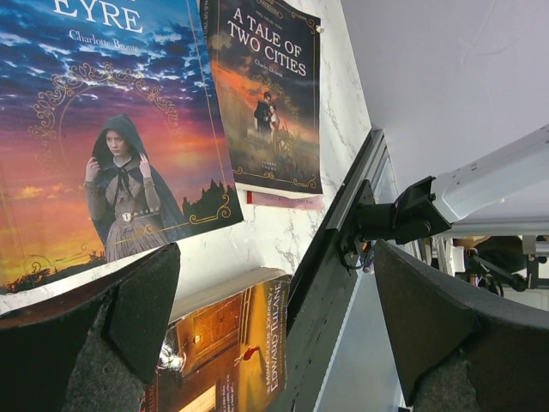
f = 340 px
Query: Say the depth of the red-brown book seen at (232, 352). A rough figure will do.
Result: Depth: 27 cm.
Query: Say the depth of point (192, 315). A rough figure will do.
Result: Depth: 23 cm.
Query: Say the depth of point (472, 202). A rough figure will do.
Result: Depth: 45 cm.
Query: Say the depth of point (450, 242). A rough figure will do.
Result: Depth: 140 cm.
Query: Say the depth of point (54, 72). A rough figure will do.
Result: Depth: 17 cm.
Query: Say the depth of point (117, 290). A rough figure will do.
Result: Depth: 9 cm.
